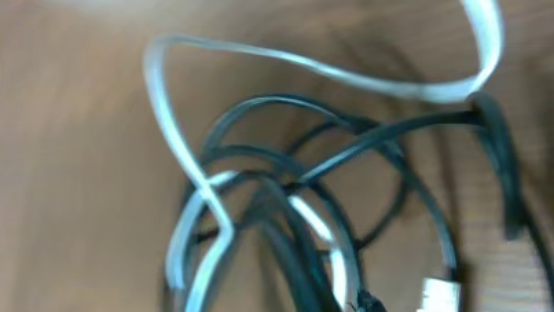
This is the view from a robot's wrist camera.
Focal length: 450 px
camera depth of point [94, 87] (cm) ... 46.6
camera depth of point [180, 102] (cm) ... 34.0
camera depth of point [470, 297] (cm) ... 15.8
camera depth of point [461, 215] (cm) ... 16.8
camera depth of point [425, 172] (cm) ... 18.4
